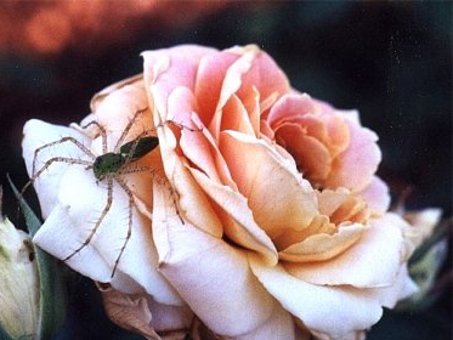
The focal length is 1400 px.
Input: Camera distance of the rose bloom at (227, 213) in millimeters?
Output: 274mm
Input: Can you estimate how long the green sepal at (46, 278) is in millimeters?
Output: 32mm
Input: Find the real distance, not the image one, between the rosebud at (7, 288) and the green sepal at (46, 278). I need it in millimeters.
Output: 8mm
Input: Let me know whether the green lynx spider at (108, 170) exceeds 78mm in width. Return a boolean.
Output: false
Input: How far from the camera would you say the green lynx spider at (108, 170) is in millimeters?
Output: 277mm
